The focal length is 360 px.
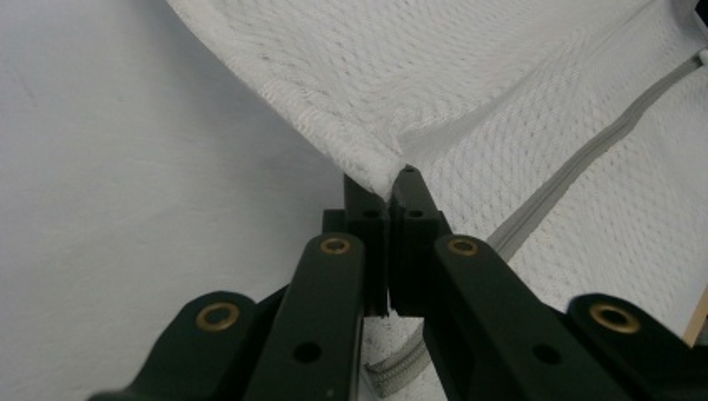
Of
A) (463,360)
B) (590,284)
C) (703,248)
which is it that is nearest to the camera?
(463,360)

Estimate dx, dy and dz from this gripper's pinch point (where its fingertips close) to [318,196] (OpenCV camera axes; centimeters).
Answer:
(-1.7, 0.3, 1.8)

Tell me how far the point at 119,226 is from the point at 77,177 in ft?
0.06

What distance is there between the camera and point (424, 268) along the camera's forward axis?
0.269ft

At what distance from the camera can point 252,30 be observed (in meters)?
0.11

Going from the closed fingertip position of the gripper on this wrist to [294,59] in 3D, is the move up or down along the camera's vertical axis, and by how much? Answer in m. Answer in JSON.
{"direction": "up", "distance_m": 0.041}

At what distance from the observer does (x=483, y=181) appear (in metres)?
0.15

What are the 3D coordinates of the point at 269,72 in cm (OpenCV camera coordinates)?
(-2.5, -3.7, 10.5)

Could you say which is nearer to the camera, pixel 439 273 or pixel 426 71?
pixel 439 273

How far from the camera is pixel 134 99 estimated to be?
0.354 feet

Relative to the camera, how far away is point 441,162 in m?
0.14

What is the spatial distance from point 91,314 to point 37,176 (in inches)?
1.50

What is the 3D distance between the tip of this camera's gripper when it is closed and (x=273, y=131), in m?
0.04

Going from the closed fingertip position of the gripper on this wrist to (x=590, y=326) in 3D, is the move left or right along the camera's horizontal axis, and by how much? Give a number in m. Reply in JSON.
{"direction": "right", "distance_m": 0.033}

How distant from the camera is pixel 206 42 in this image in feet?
0.36

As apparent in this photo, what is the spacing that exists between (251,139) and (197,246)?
0.04m

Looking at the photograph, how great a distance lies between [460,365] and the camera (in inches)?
2.60

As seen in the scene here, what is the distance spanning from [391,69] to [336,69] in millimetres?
28

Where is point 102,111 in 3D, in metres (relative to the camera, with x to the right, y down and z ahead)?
(-0.072, -0.026, 0.103)

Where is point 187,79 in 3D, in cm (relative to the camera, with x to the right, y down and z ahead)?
(-5.4, -3.9, 11.7)

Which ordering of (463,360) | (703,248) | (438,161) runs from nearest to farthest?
1. (463,360)
2. (438,161)
3. (703,248)

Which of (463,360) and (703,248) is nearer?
(463,360)

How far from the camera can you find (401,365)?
102mm

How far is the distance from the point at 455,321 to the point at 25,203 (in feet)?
0.35

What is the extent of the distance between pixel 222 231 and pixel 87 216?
0.112 feet

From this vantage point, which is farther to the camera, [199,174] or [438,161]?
[438,161]

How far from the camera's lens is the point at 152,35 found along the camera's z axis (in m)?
0.12
